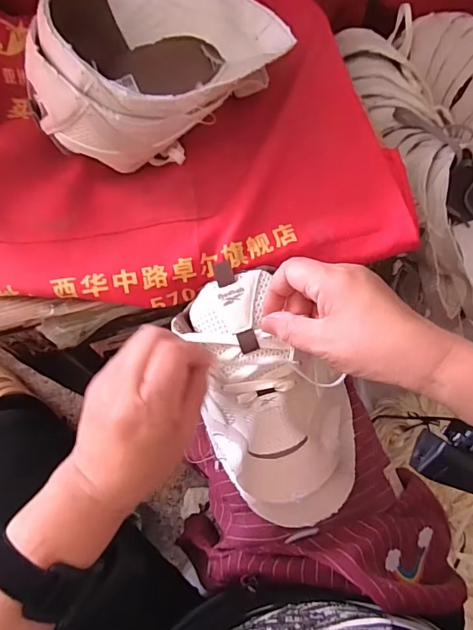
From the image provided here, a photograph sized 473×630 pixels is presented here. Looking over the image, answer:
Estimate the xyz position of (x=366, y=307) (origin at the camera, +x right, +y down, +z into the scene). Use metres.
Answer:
(0.085, -0.002, 0.280)

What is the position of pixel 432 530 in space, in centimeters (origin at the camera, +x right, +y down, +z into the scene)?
(18.1, 19.9, 37.0)

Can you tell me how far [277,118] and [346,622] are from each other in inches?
18.06

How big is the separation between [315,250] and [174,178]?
0.156 metres

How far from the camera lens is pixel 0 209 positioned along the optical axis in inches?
17.51

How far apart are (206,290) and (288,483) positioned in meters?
0.172

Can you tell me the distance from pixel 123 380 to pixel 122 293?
0.445ft

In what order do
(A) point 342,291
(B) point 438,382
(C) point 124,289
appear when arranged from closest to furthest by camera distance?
(B) point 438,382, (A) point 342,291, (C) point 124,289

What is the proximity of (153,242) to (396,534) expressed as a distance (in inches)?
13.22

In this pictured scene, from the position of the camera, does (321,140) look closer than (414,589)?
No

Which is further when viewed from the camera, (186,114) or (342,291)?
(186,114)

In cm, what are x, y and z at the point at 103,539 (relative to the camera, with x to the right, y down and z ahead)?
(-9.0, 15.6, 29.3)

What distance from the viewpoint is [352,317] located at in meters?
0.283

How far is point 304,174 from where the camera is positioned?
0.448 metres

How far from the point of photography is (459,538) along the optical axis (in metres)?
0.614

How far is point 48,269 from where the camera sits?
416mm

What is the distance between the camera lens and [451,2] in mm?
674

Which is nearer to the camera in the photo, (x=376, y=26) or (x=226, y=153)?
(x=226, y=153)

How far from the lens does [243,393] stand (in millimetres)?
358

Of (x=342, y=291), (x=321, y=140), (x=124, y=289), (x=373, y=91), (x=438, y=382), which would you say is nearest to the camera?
(x=438, y=382)

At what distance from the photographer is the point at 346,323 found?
0.933 ft

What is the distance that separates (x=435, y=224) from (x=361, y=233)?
0.127 m

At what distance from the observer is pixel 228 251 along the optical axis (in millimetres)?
417
